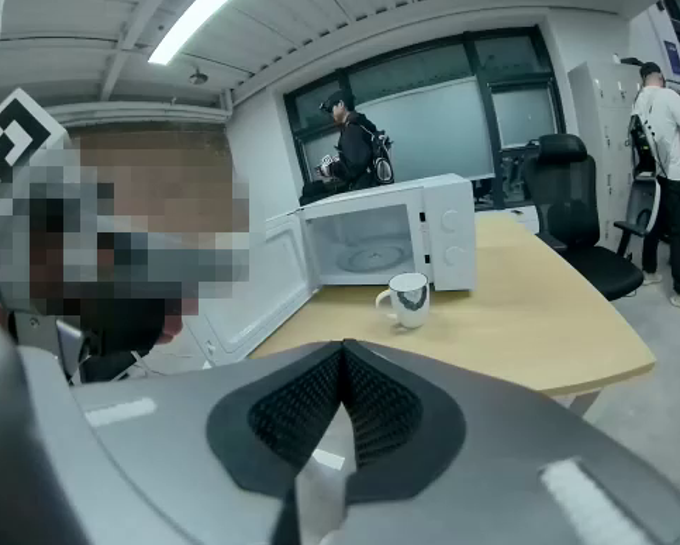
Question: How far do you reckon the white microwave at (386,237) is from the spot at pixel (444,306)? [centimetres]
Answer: It's about 39.7 centimetres.

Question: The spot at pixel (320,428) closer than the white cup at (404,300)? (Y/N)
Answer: Y

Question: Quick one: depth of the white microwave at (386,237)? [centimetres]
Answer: About 77.2 centimetres.

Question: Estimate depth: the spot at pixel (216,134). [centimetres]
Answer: Approximately 268.2 centimetres.

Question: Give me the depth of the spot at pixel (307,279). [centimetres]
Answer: Looks like 59.3 centimetres.

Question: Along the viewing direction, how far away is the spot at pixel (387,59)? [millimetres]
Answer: About 1789 millimetres from the camera.

